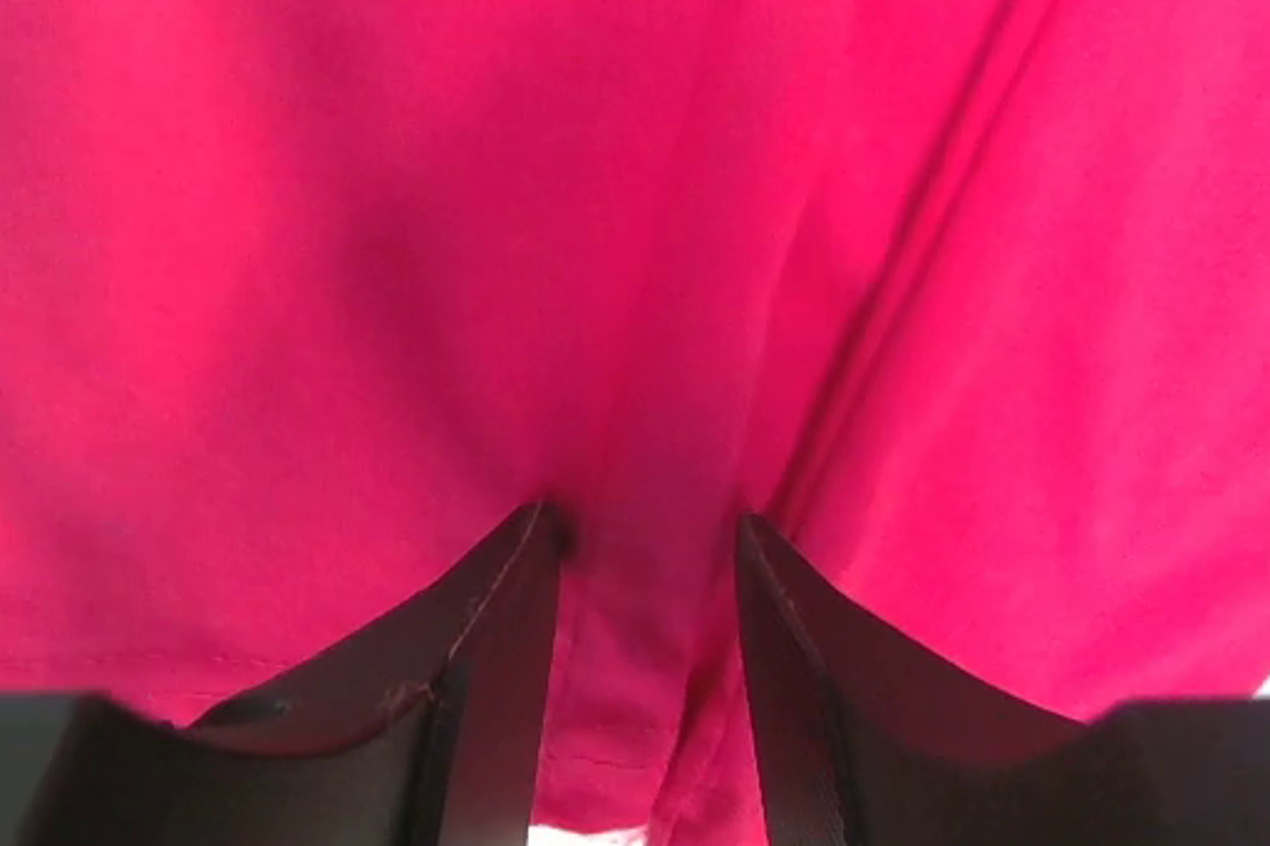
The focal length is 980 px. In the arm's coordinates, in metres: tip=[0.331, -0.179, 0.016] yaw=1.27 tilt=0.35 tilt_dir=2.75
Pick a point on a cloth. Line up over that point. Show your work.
Cloth: at (946, 189)
Going straight down, the gripper lands at: (638, 528)
Offset right in the picture ≈ 0.040 m
Offset up in the picture ≈ 0.052 m
Picture right, in the arm's axes = (cos(yaw), sin(yaw)) = (cos(1.27), sin(1.27)) = (0.296, 0.955)
Picture up, in the arm's axes = (-sin(yaw), cos(yaw)) = (-0.955, 0.296)
Move = offset right · picture right + offset up · picture up = 0.040 · (0.296, 0.955) + 0.052 · (-0.955, 0.296) = (-0.038, 0.054) m
Goal = tip + move = (0.331, -0.179) + (-0.038, 0.054) = (0.293, -0.125) m
Length of the move = √((-0.038)² + 0.054²) = 0.066 m
Lined up to begin with (within 0.02 m)? 0.066 ≥ 0.02, so no
